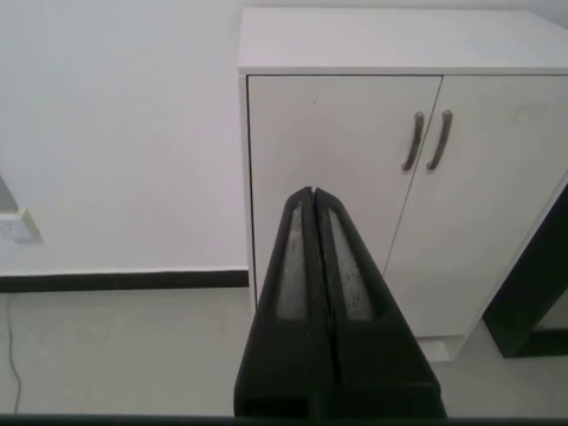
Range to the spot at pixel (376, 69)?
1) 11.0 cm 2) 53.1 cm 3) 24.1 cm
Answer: 2
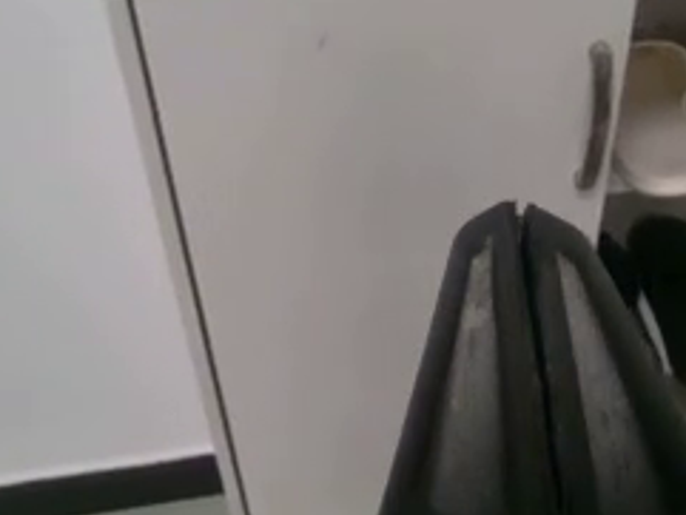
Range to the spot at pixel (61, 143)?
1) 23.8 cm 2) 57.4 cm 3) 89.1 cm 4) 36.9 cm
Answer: 3
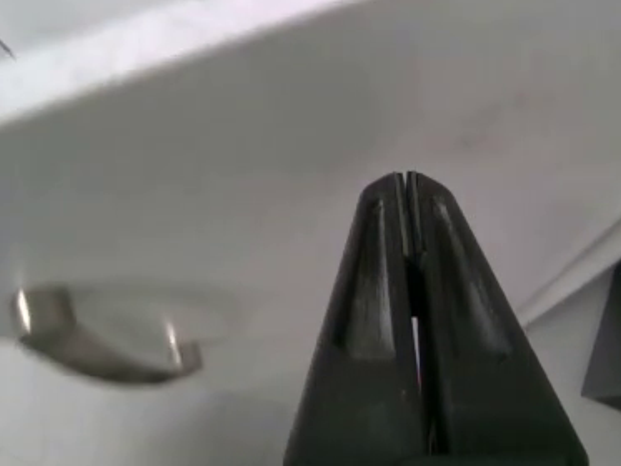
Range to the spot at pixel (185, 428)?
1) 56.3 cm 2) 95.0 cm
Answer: 2
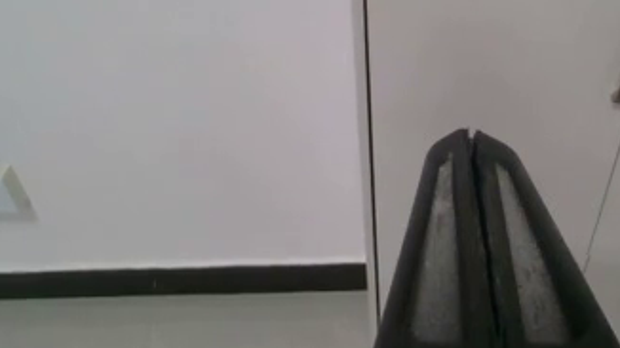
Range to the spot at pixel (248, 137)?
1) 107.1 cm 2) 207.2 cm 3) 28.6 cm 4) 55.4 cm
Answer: 1
